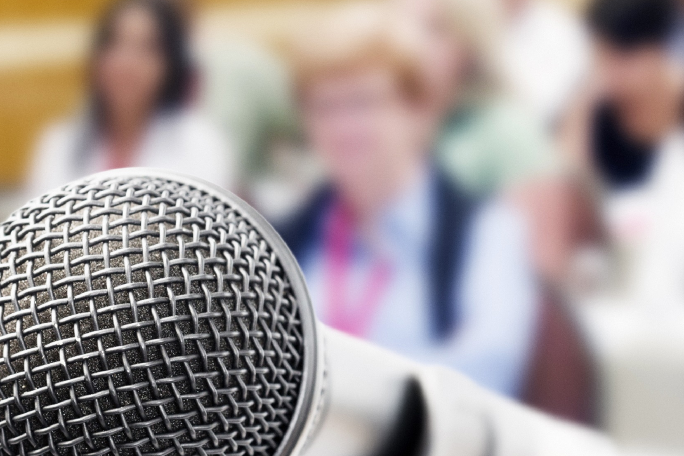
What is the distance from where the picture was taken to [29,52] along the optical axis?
5.98m

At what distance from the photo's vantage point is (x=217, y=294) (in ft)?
1.79

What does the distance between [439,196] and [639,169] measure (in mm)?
2215

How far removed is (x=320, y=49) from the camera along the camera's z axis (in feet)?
10.3

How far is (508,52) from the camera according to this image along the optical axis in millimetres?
6396

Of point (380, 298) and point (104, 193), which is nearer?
point (104, 193)

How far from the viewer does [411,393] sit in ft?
2.06

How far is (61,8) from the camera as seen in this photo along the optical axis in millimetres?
6143

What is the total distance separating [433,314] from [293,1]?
403cm

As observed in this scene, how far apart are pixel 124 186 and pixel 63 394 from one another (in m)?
0.07

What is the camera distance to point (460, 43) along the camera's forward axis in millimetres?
4471

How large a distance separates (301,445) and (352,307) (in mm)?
2557

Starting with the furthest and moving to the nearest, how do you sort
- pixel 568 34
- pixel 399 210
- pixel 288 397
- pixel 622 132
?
pixel 568 34 → pixel 622 132 → pixel 399 210 → pixel 288 397

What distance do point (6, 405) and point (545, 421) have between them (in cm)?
25

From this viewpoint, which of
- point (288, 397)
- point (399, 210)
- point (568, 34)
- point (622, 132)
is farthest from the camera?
point (568, 34)

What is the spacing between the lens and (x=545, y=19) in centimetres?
660

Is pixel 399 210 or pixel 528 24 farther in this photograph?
pixel 528 24

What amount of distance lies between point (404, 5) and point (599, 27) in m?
0.55

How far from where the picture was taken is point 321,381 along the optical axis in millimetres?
558

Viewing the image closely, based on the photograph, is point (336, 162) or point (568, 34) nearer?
point (336, 162)

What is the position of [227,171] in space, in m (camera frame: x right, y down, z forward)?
(-0.29, -0.14, 4.76)

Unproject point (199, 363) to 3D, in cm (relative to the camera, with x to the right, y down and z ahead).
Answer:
(-4, 4, 54)

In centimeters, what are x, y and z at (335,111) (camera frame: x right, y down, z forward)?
(-1, -19, 309)
